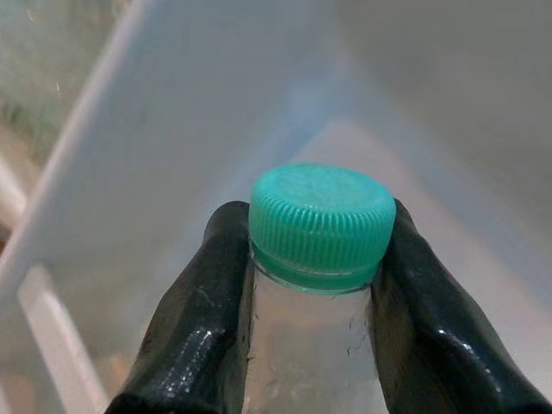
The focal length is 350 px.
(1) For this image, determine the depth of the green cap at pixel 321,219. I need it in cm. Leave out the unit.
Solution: 6.3
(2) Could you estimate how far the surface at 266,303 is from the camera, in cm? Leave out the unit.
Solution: 7.5
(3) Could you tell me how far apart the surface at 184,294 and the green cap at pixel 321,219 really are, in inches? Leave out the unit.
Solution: 1.1
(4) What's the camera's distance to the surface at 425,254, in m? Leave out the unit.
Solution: 0.069
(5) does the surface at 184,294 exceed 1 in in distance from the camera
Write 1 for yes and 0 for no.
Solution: 1
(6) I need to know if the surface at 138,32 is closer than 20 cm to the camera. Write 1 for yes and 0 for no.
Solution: 1
